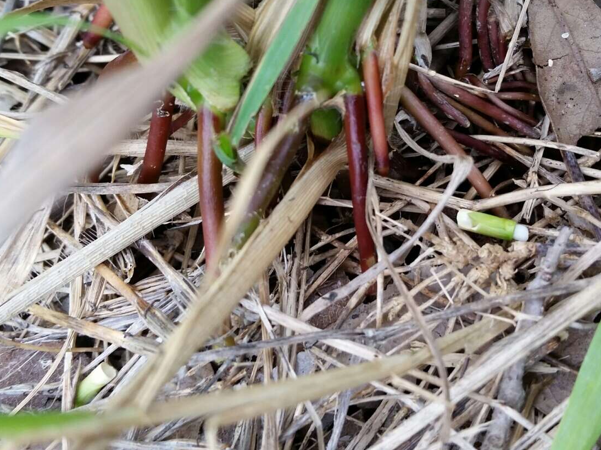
If I'm looking through this camera, how far away is the reddish root near <359, 176>?
Options: 7 cm | 22 cm | 12 cm
22 cm
Longest visible extent of the reddish root near <359, 176>?
Options: 9 cm | 5 cm
5 cm
I'd like the distance from the camera to the brown dried leaf near <572, 60>.
Options: 48 cm | 93 cm | 25 cm | 13 cm
25 cm
